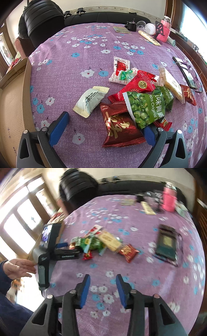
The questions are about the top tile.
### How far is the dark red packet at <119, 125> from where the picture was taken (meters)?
0.077

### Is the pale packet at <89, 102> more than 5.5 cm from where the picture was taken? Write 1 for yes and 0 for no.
1

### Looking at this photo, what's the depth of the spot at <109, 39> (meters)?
0.252

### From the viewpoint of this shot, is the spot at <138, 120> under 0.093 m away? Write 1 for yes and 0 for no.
1

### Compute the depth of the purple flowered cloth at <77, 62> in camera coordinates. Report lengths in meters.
0.180

